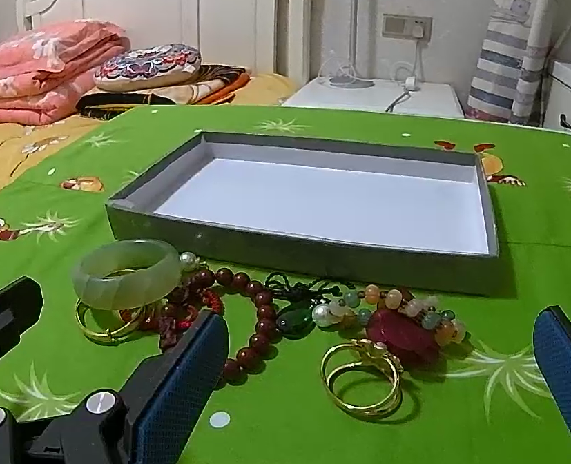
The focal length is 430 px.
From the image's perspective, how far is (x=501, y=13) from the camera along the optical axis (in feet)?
3.196

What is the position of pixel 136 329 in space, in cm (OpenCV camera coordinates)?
(-9.5, 6.0, 25.0)

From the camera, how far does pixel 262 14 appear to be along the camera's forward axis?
141.1 cm

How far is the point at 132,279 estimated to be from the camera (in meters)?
0.242

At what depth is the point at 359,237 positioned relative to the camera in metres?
0.315

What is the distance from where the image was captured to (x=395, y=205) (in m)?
0.351

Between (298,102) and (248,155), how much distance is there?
0.855m

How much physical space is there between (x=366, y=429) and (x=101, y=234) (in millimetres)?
267

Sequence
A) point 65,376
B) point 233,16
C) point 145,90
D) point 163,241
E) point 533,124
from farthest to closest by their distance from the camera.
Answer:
point 233,16
point 145,90
point 533,124
point 163,241
point 65,376

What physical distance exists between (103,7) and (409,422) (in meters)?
1.939

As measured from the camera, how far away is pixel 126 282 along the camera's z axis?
9.44 inches

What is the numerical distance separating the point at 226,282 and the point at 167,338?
5.9 cm

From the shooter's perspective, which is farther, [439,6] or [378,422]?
[439,6]

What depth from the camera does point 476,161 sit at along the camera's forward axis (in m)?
0.366

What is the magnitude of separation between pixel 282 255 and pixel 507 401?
165 millimetres

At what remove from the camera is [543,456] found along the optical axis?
0.153 meters

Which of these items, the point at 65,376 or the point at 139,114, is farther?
the point at 139,114

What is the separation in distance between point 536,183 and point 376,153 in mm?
169

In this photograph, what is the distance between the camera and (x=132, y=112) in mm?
664

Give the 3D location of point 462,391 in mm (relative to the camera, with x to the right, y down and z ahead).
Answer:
(87, 84, 195)

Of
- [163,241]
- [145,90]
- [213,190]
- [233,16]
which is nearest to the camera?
[163,241]

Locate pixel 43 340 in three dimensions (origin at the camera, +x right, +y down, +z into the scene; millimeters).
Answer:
(-164, 72, 244)

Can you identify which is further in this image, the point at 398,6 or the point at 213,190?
the point at 398,6
